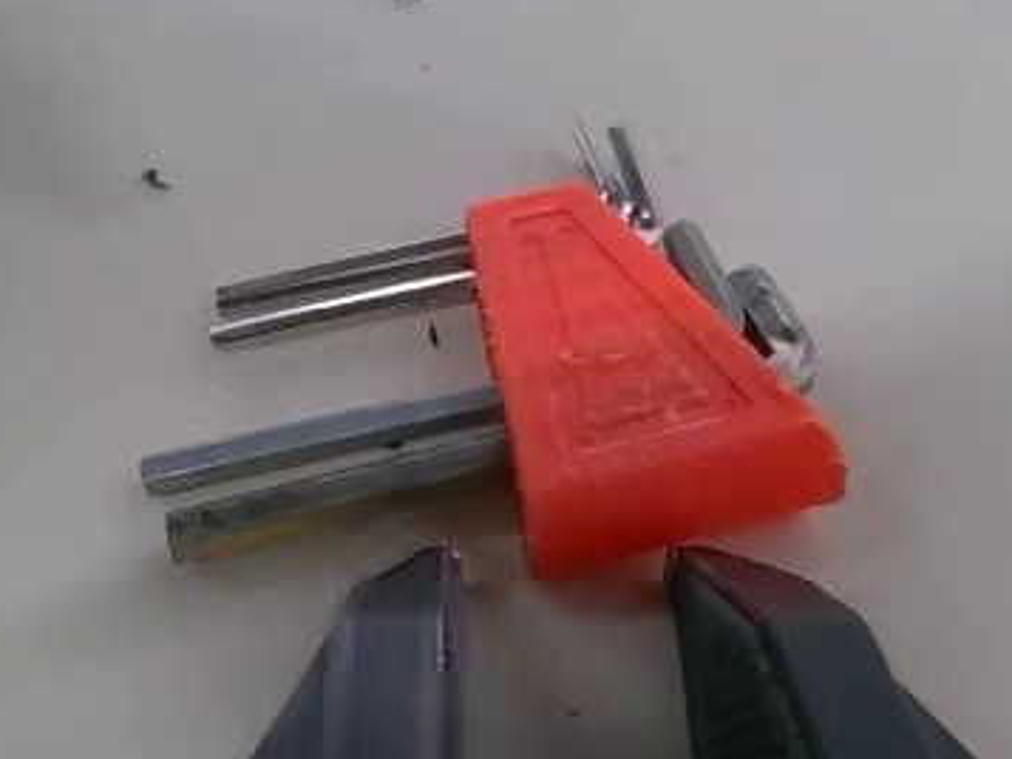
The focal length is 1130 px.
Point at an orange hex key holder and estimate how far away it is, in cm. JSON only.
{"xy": [650, 420], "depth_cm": 9.7}
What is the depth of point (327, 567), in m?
0.106
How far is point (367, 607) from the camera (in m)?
0.085
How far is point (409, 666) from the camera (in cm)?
7.6
